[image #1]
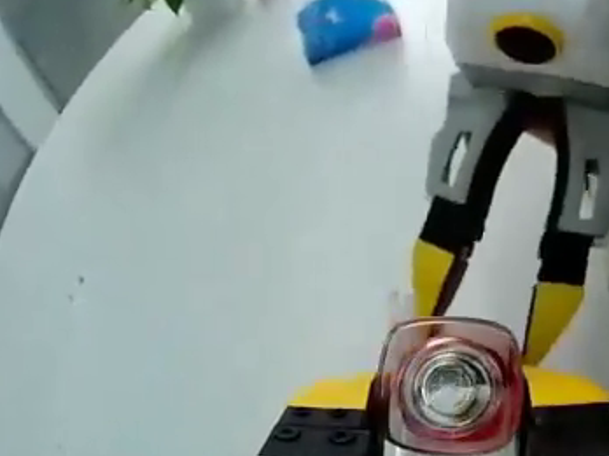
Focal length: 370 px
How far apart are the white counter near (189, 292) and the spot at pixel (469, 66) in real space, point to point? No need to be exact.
31 cm

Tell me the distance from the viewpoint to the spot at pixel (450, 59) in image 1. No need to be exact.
38 cm

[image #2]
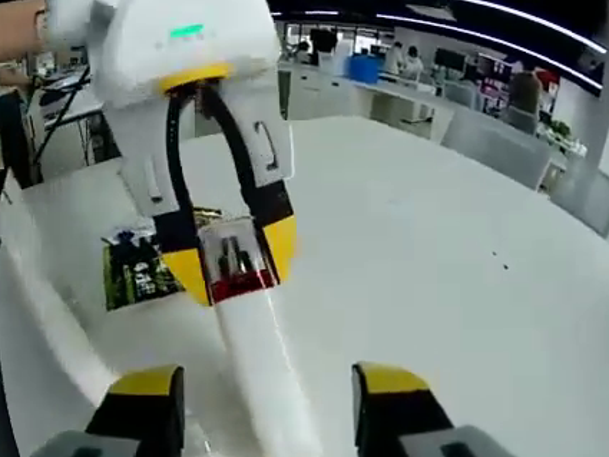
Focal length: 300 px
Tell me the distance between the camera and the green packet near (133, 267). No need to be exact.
29 cm

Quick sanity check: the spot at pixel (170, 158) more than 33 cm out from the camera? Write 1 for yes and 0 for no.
0

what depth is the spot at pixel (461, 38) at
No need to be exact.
418 cm

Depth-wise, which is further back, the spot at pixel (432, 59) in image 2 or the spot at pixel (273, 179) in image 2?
The spot at pixel (432, 59) in image 2

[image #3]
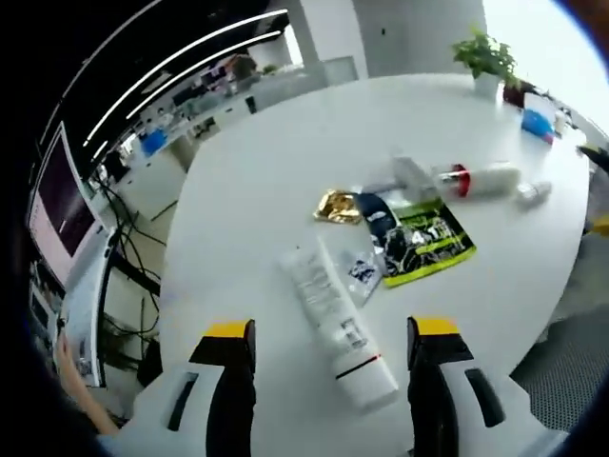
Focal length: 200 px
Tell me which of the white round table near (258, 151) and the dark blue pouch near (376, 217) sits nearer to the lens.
The dark blue pouch

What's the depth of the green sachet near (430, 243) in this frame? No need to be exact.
21 cm

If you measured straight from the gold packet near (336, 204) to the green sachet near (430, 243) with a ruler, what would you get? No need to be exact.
14 cm

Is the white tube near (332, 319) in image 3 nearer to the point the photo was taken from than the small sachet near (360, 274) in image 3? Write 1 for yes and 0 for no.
1

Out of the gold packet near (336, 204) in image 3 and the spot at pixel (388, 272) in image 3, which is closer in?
The spot at pixel (388, 272) in image 3

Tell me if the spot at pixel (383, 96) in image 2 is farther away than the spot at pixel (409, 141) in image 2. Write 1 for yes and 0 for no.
1

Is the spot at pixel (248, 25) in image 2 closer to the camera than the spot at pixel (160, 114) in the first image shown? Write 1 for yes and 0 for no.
1

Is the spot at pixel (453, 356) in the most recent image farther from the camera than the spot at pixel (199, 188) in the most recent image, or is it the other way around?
The spot at pixel (199, 188) in the most recent image

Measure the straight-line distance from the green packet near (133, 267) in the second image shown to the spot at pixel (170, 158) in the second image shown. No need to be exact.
22 cm

